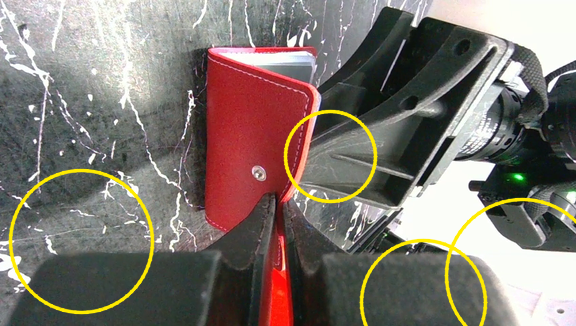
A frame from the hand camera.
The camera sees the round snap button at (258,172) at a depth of 14.6 cm.
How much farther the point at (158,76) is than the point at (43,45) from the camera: 3.5 cm.
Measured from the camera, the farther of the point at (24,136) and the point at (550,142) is the point at (550,142).
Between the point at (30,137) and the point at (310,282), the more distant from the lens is the point at (30,137).
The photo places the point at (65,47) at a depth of 10.6 cm.
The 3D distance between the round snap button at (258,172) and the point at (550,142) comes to 18.1 cm.
